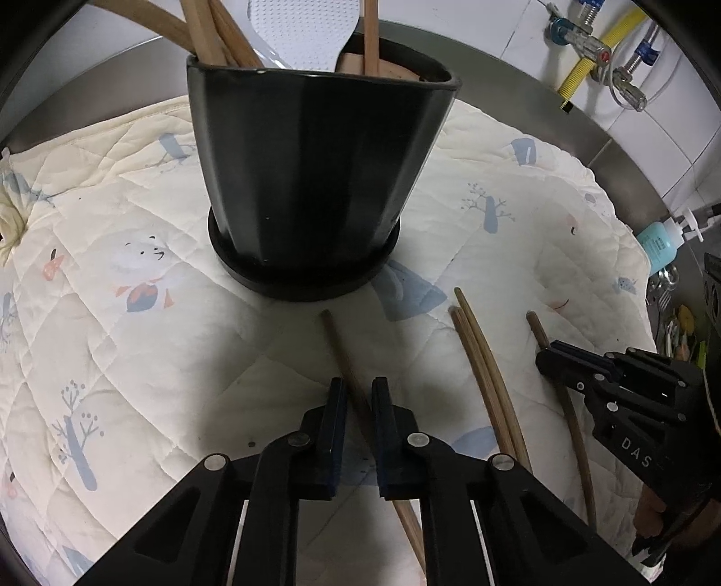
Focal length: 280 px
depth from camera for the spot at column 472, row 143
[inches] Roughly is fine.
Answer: Around 9 inches.
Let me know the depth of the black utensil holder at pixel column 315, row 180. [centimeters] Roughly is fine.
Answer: Around 8 centimeters.
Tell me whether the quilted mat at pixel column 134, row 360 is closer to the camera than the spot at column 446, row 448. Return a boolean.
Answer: False
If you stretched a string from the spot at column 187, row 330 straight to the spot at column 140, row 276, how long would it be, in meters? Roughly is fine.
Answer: Around 0.05 meters.
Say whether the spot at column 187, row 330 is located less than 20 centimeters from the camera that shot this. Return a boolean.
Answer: True
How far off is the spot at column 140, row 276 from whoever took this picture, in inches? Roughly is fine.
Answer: Around 5 inches.
